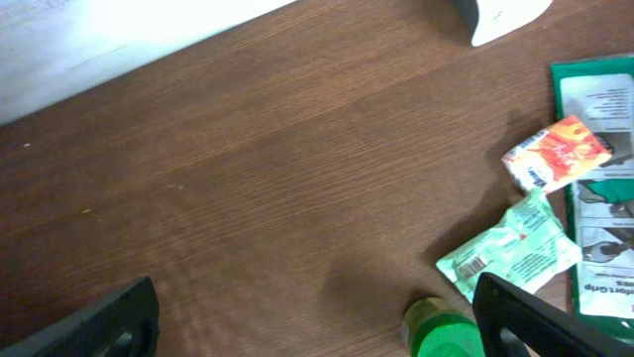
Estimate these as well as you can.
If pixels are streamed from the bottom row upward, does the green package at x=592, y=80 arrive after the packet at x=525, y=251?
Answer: Yes
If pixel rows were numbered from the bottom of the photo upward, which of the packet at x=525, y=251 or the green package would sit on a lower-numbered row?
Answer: The packet
